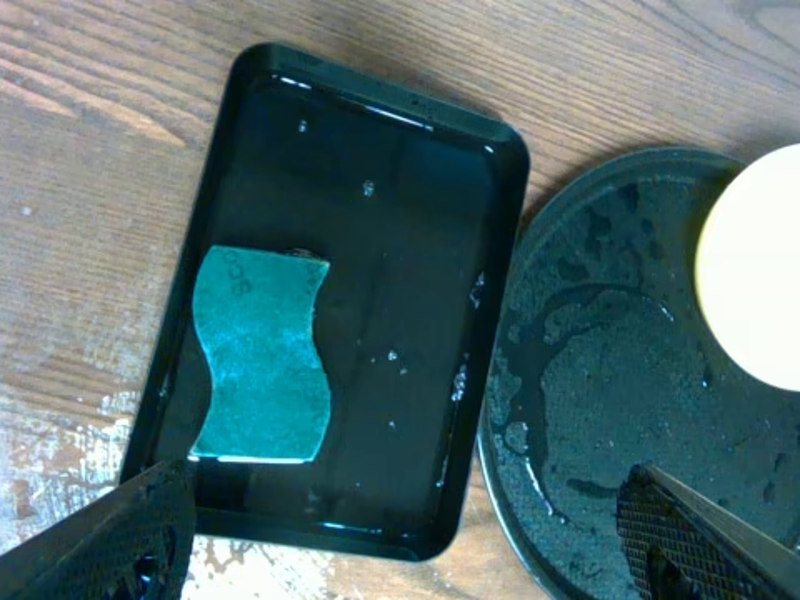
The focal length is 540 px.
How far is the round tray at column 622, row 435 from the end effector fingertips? 0.34 metres
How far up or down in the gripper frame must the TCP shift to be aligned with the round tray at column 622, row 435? 0.19 metres down
